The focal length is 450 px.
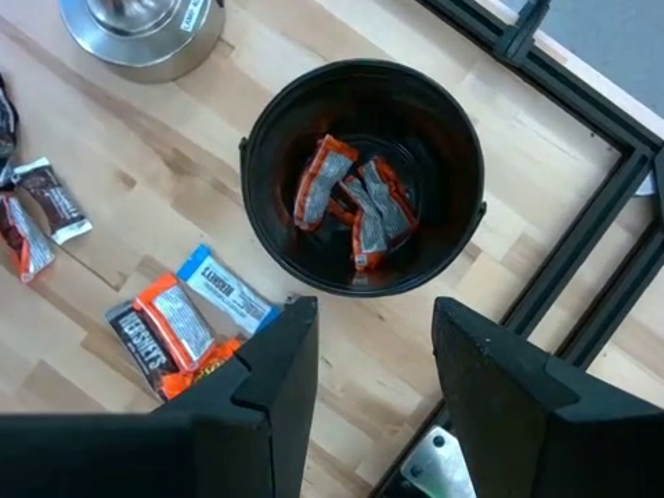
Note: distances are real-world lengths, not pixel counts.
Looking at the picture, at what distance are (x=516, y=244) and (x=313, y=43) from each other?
0.250 m

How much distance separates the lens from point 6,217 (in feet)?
1.264

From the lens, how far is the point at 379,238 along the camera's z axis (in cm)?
36.4

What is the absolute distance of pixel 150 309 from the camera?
380 mm

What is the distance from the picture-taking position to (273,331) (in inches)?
3.36

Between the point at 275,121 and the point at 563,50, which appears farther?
the point at 563,50

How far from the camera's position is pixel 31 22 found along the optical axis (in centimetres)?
40.4

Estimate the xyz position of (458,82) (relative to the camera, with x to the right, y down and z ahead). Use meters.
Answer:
(0.111, -0.145, 0.387)

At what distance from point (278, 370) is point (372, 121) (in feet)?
1.052

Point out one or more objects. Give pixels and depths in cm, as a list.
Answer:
- black basket (364,169): 37.3 cm

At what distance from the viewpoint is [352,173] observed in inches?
15.01

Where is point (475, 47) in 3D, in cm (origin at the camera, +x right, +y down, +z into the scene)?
(12.5, -17.6, 38.6)

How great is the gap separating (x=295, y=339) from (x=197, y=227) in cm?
33.6

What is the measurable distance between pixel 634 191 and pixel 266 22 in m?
0.345

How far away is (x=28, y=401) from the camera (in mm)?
403

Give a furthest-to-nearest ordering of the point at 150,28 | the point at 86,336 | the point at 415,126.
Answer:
the point at 86,336
the point at 150,28
the point at 415,126

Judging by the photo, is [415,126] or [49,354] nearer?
[415,126]

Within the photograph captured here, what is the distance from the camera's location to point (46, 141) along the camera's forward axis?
0.403 meters
